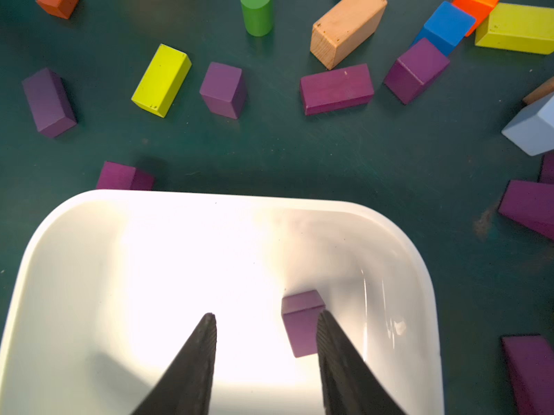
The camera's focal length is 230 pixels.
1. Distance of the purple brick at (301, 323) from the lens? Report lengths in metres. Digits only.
0.163
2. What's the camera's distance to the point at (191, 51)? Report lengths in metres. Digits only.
0.228
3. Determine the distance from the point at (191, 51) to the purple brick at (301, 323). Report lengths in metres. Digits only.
0.255
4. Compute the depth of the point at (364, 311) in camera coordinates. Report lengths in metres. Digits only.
0.193
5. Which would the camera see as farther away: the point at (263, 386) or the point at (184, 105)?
point at (184, 105)
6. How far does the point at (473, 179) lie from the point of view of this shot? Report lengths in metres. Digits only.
0.206
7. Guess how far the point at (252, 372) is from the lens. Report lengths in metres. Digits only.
0.186
